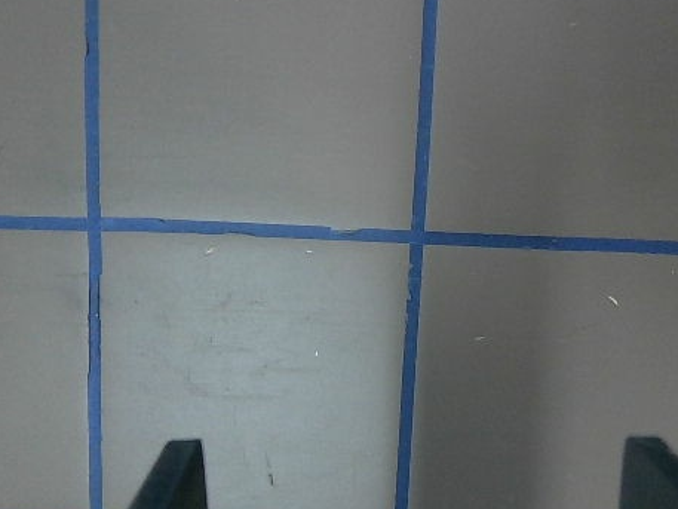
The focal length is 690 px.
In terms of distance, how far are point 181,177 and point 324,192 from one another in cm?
10.4

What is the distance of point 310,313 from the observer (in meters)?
0.519

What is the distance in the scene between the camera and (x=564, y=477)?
1.710 ft

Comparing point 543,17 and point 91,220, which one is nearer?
point 543,17

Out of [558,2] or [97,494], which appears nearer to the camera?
[558,2]

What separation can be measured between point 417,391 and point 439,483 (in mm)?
76

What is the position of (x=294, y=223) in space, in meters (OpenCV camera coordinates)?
(-0.033, -0.023, 0.512)

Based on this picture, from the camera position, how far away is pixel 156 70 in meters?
0.506

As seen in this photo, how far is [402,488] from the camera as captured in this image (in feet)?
1.735

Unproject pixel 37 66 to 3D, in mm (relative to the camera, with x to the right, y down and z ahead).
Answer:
(-216, -135, 510)

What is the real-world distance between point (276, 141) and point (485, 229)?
0.540ft

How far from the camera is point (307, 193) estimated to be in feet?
1.671

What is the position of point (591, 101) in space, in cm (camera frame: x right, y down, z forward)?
(17.9, -10.8, 49.2)

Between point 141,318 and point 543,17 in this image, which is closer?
point 543,17

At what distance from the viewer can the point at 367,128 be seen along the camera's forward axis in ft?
1.647

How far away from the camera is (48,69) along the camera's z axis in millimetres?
510

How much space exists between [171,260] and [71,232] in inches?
3.00

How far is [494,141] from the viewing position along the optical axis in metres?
0.498

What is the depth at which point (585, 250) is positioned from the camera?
503mm

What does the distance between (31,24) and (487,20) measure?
12.69 inches

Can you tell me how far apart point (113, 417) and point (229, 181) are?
0.203 meters
